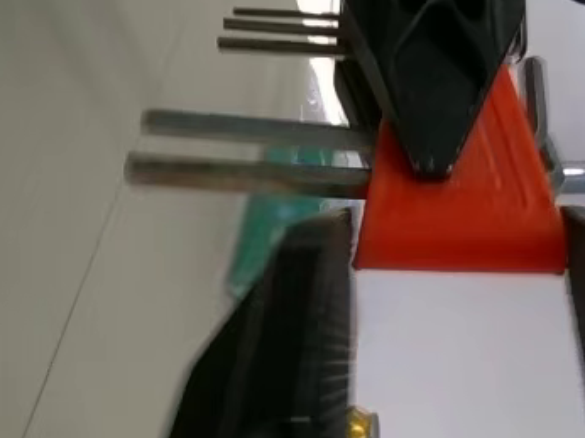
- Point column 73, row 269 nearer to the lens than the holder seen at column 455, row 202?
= No.
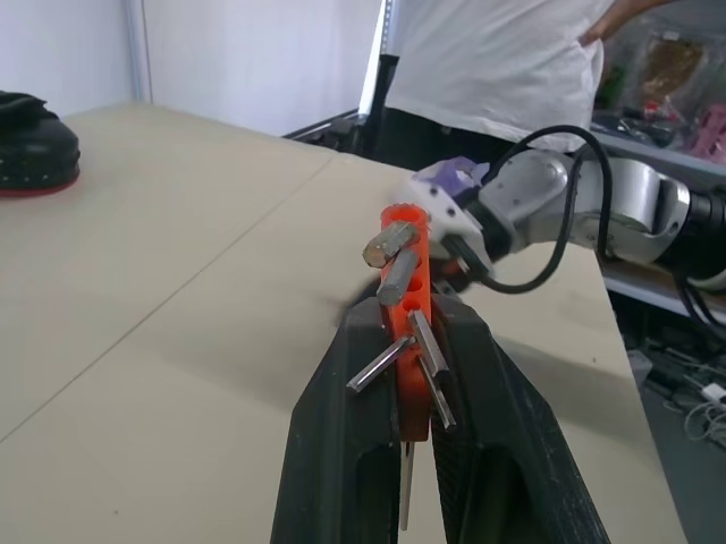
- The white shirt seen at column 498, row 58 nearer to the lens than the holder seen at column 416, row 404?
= No.
